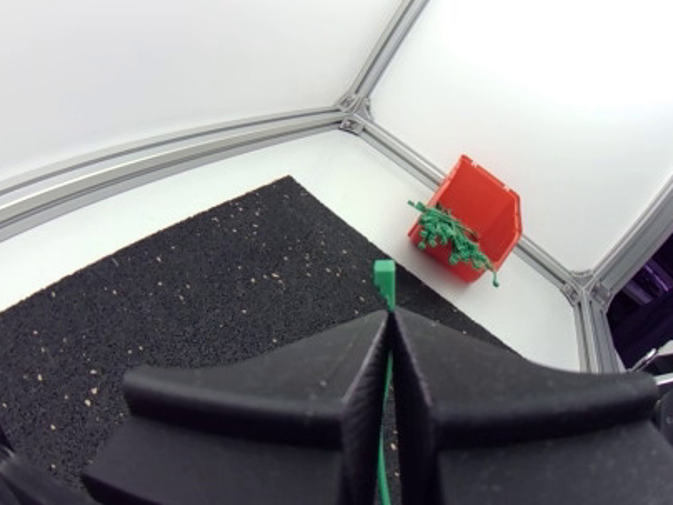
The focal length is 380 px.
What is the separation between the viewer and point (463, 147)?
77.8cm

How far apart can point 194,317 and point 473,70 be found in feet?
2.356

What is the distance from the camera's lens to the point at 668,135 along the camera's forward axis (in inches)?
21.33

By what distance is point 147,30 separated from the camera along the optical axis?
0.308m

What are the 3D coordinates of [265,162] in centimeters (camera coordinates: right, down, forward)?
(-11.3, -13.9, 57.5)

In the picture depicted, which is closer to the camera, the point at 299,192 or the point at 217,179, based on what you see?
the point at 217,179

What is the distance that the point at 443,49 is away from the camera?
0.708 metres

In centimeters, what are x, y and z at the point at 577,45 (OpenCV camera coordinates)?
(48.4, -42.0, 57.1)

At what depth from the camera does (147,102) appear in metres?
0.386

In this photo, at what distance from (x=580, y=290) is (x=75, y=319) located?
2.900 feet

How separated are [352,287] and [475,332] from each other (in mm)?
187

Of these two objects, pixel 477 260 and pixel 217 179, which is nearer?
pixel 477 260

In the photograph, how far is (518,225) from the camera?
0.548 metres

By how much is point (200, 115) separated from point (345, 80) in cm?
39.6

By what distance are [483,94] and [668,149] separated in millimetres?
445

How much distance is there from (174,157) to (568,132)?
73.8cm

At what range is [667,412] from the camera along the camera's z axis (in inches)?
7.98

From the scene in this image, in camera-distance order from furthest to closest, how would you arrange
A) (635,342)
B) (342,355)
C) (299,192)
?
(635,342) > (299,192) > (342,355)

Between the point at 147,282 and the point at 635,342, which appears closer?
the point at 147,282

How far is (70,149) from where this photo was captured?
32.6 centimetres

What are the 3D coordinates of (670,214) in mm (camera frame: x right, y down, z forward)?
(712, -65, 575)

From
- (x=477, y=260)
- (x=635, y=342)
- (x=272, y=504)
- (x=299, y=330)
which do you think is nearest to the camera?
(x=272, y=504)

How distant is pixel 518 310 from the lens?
0.598 m
